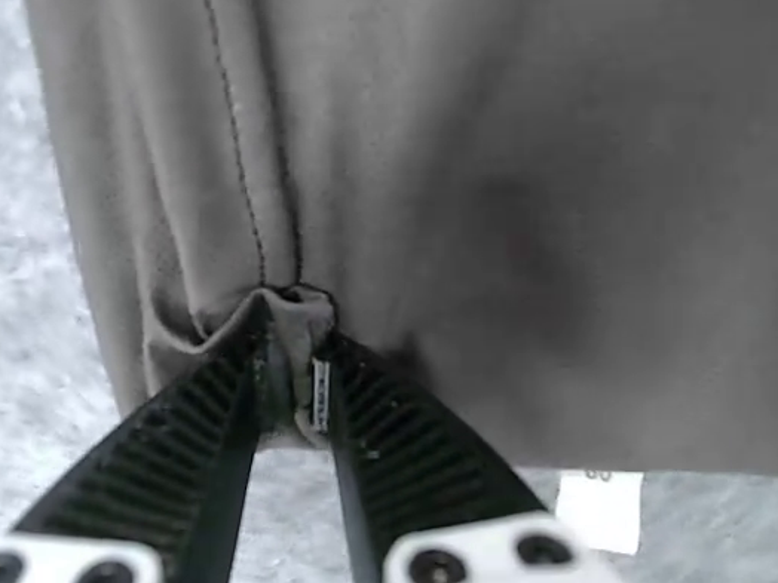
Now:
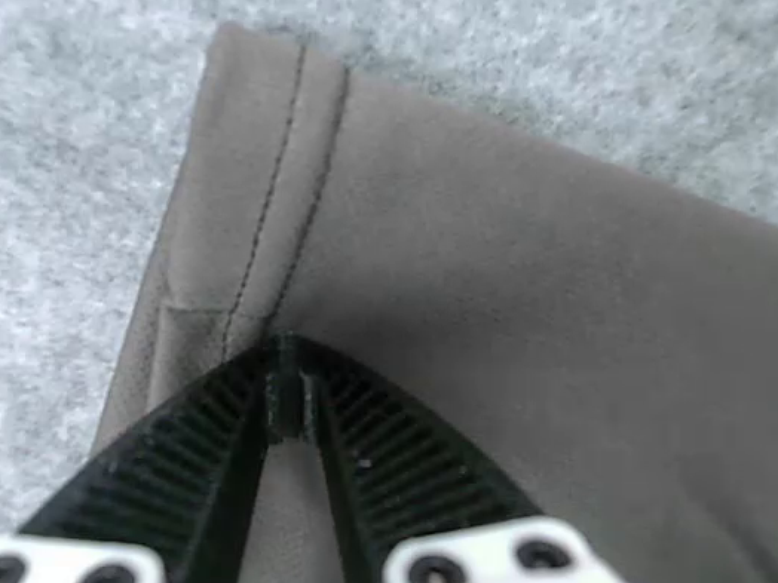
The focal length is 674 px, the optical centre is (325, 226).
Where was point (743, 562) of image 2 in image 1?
out of view
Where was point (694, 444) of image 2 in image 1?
out of view
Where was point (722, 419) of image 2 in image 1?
out of view
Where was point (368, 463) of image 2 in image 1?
on the gripper
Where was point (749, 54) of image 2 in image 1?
out of view
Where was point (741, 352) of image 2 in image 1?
out of view
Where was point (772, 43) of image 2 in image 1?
out of view
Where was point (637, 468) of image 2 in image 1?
out of view
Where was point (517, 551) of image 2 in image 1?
on the gripper
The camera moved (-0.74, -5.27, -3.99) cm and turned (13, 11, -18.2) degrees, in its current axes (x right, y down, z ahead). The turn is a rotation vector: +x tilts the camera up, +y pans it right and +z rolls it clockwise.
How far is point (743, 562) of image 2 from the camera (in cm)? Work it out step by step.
Match in image 1: out of view, so can't triangulate
Estimated depth ≈ 13.0 cm
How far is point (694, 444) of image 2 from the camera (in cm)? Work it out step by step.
Match in image 1: out of view, so can't triangulate
Estimated depth ≈ 12.4 cm
